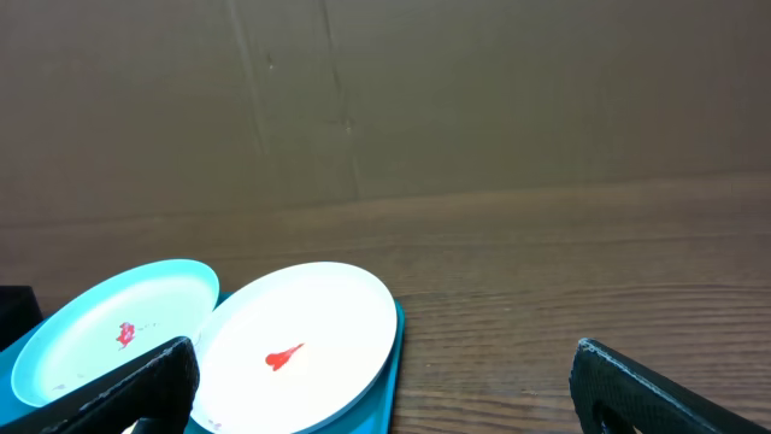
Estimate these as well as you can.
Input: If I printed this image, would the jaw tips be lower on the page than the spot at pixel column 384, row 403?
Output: no
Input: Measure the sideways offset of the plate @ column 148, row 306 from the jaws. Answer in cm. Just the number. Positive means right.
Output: -25.9
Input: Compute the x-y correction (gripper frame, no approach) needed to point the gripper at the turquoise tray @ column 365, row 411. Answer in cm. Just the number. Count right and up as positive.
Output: -1.3, -17.7
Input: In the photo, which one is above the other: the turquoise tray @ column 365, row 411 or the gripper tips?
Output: the gripper tips
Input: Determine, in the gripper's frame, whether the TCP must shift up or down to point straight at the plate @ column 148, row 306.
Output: down
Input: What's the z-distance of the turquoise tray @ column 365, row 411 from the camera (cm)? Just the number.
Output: 28.4
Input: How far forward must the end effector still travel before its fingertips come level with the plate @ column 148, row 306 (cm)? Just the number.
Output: 27.4
